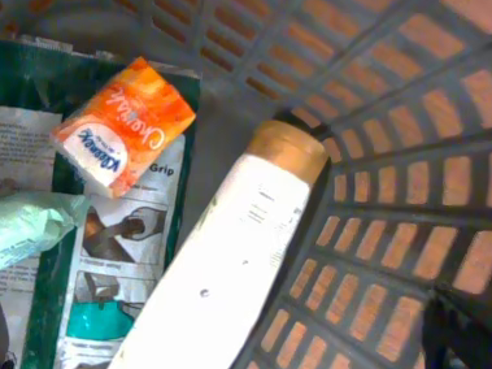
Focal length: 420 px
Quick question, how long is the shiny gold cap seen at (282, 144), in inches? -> About 1.9 in
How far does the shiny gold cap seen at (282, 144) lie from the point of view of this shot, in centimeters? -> About 25.6 cm
